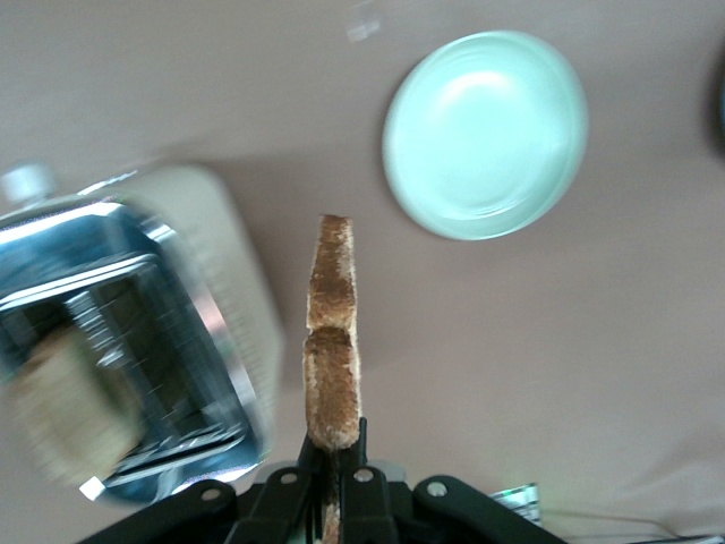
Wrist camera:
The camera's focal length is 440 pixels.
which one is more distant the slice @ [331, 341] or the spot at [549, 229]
Farther: the spot at [549, 229]
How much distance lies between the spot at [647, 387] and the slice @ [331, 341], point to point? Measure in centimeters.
It's about 63.9 centimeters.
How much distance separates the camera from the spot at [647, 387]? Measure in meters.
Its depth is about 0.608 meters.
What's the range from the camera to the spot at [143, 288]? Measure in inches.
Approximately 11.7 inches.
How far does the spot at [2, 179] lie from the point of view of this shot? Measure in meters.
It's roughly 0.417 meters from the lens.
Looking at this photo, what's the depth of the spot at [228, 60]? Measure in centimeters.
40.5 centimeters.
